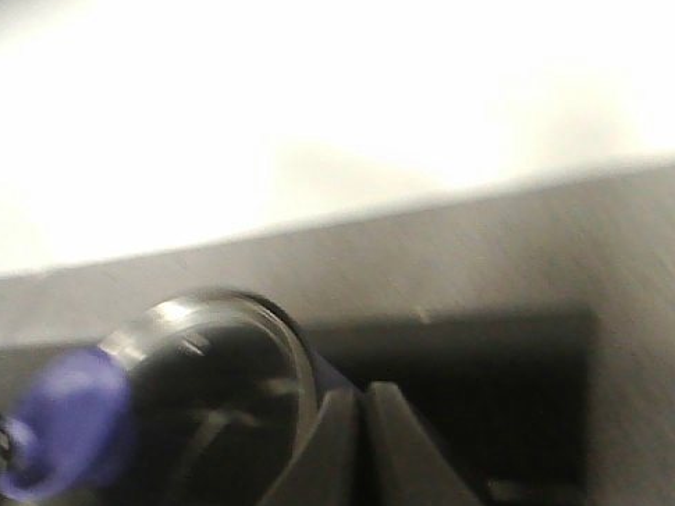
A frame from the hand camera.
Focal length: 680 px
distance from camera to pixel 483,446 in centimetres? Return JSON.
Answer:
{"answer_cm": 37.4}
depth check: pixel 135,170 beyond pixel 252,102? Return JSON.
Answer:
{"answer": true}
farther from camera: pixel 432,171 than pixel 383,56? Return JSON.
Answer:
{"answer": true}
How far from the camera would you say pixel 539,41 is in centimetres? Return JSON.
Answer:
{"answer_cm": 40.4}
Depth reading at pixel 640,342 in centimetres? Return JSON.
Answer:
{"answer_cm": 36.5}
